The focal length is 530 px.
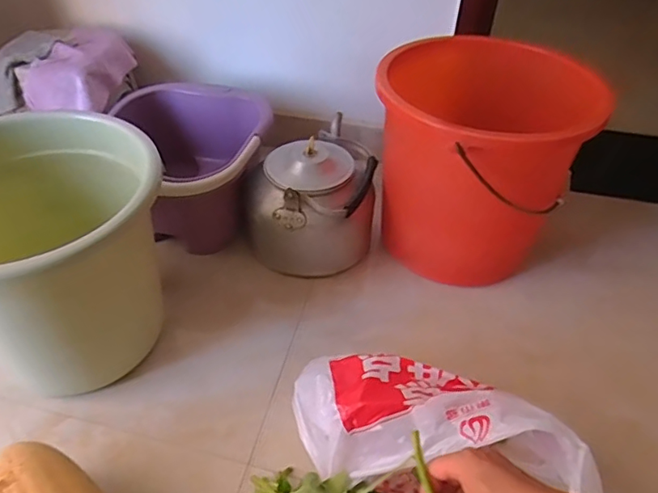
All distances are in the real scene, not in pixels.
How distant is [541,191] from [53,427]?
808mm

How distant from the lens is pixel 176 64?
124.7 cm

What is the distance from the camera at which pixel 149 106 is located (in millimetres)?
1144

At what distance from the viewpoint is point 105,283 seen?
74.8cm

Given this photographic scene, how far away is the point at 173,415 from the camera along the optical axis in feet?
2.595

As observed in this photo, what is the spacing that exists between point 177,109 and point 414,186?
0.589 m

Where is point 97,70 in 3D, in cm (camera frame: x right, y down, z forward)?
(-46.7, -35.5, 105.4)

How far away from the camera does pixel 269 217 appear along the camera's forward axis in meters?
0.941

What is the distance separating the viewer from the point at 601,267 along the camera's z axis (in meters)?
1.059

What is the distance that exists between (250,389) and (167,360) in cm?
15.7

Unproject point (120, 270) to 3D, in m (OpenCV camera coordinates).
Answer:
(-0.303, 0.035, 0.758)

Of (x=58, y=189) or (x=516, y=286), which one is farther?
(x=516, y=286)

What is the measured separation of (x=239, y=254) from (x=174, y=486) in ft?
1.457

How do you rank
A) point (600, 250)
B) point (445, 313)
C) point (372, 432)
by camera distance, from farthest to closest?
point (600, 250) > point (445, 313) > point (372, 432)

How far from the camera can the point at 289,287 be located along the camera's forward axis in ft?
3.274

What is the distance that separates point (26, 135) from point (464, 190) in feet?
2.185

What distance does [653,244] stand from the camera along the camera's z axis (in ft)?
3.655

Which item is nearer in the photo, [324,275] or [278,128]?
[324,275]

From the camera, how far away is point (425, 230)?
0.928m

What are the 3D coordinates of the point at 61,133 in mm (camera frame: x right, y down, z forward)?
(-412, -174, 804)

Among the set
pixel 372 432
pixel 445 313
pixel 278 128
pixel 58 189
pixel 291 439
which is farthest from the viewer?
pixel 278 128

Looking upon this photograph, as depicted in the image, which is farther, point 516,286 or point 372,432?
point 516,286

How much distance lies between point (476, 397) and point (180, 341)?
0.509m
